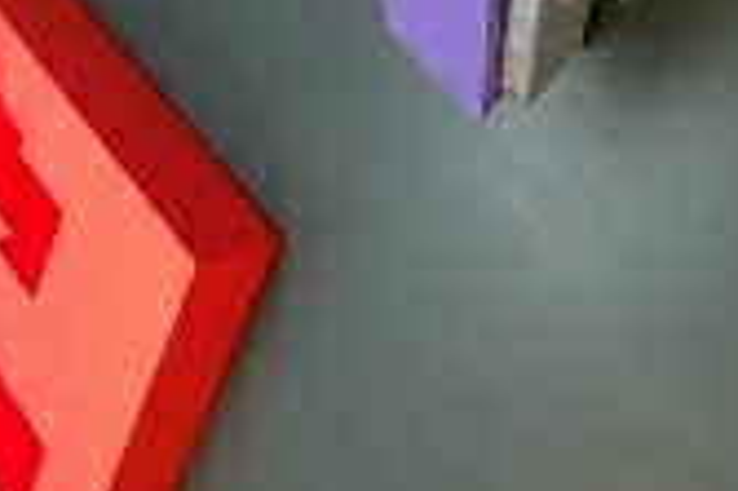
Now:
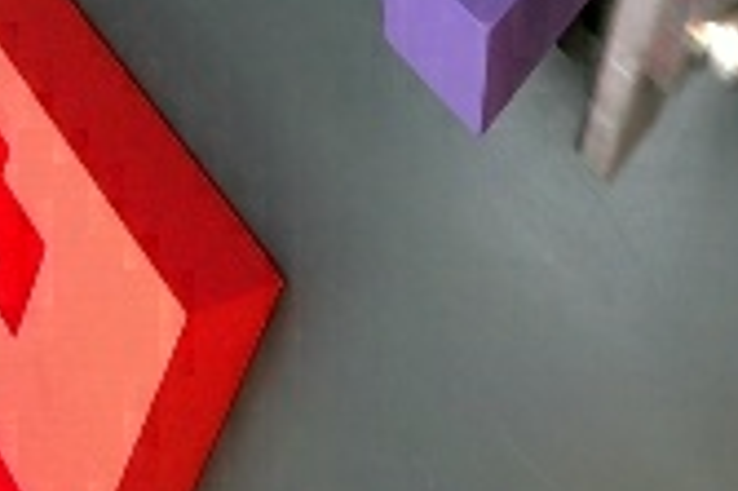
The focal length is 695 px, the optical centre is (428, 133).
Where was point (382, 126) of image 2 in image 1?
[367, 95]
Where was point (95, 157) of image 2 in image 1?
[106, 130]
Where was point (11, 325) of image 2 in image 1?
[29, 289]
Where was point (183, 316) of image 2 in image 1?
[192, 267]
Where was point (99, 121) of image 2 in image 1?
[108, 100]
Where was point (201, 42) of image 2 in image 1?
[198, 27]
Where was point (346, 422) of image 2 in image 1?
[339, 364]
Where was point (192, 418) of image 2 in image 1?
[198, 366]
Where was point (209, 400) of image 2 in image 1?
[214, 350]
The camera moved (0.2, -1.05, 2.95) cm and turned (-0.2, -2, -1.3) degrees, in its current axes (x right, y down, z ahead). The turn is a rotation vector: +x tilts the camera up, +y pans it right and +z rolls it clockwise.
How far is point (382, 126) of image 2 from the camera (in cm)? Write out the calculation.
Match in image 1: (367, 95)
Lens distortion: small, but non-square pixels can throw off triangulation
Estimated depth ≈ 24.7 cm
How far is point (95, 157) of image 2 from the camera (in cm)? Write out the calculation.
Match in image 1: (106, 130)
Lens distortion: small
Without the rotation = (106, 130) rotated by (0.2, 2, 1.3) degrees = (135, 121)
Parallax in x = 135 − 95 = 40 px
Pixels from centre = 135 − 428 = -293 px
Depth = (focal length × move right − pixels from centre × move ahead) ÷ parallax = (695 × 0.2 − (-293) × 2.95) ÷ 40 = (139 − (-864.35)) ÷ 40 = 1003.35 ÷ 40 = 25.1 cm
